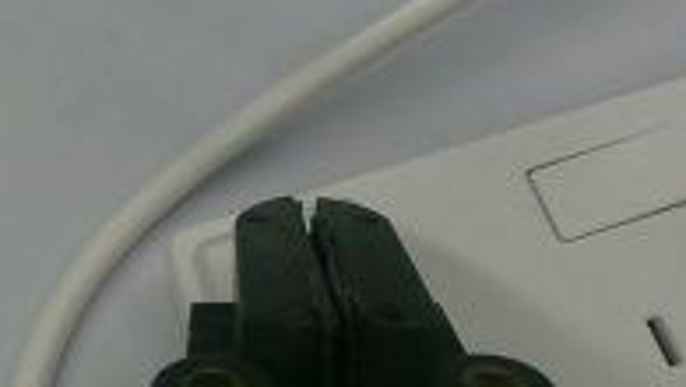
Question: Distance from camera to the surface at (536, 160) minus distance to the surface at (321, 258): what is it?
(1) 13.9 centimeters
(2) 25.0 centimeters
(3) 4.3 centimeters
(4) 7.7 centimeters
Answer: (3) 4.3 centimeters

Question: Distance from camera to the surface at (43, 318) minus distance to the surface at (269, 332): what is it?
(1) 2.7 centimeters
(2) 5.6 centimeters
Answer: (2) 5.6 centimeters

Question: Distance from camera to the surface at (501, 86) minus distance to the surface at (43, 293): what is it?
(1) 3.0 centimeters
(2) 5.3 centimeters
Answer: (1) 3.0 centimeters

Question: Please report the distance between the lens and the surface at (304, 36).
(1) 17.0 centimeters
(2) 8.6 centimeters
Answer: (1) 17.0 centimeters

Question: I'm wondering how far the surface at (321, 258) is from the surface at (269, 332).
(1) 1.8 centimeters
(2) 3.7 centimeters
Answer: (1) 1.8 centimeters

